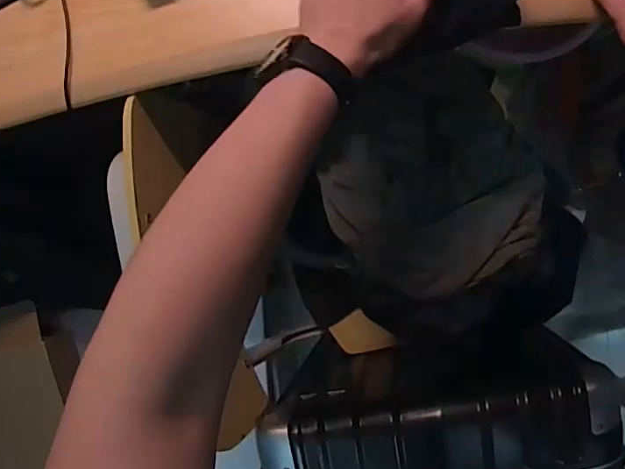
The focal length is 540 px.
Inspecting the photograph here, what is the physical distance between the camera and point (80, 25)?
1.552ft

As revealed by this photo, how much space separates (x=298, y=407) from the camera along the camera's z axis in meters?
0.591

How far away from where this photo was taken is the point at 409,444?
0.526 metres

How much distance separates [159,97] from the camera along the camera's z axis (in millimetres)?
681

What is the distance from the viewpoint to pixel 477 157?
0.543 meters

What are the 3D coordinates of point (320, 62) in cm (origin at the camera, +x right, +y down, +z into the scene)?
(0.4, -11.3, 34.3)

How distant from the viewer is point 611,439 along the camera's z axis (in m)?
0.499

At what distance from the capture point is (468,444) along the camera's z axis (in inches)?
20.18

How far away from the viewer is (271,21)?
467 mm

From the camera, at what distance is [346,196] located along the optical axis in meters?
0.576
